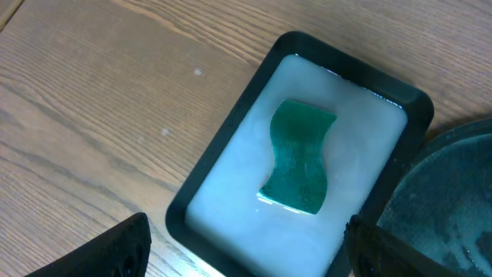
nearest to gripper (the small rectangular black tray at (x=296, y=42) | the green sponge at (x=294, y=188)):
green sponge
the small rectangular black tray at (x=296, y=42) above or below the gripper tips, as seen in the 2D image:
above
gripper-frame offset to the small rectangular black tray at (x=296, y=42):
right 57 mm, up 44 mm, forward 246 mm
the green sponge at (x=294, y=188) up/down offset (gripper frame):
down 90 mm
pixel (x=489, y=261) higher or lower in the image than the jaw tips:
lower
